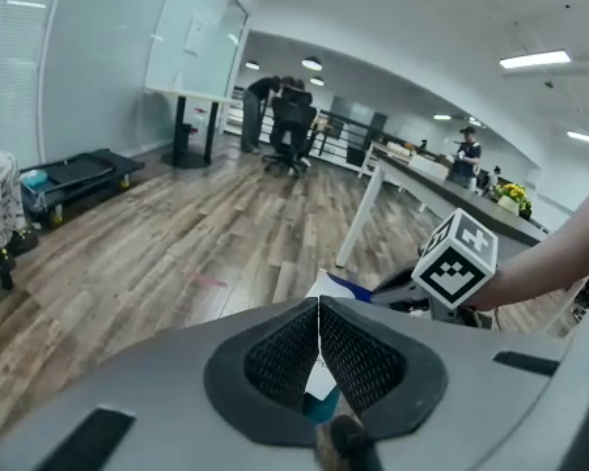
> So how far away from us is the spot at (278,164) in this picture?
282.9 centimeters.
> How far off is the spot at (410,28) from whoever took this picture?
209.5 centimeters.
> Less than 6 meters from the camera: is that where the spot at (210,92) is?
Yes.
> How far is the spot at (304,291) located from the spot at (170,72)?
274.0 centimeters.
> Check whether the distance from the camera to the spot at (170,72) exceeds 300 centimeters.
No.
